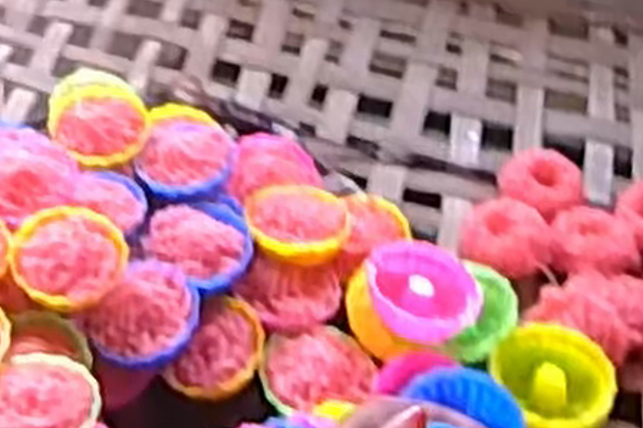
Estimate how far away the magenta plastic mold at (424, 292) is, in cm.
62.8
